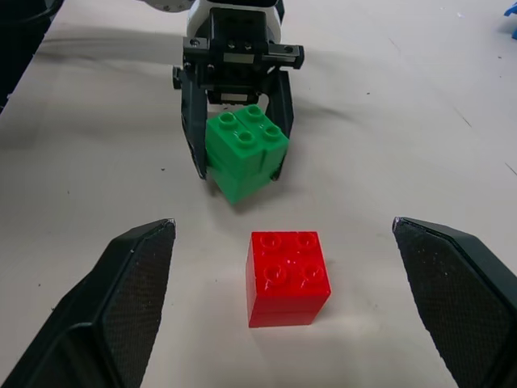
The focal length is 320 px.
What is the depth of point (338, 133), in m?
0.248
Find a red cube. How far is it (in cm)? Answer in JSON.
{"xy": [287, 278], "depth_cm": 13.4}
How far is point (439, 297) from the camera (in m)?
0.077
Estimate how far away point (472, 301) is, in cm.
6.7
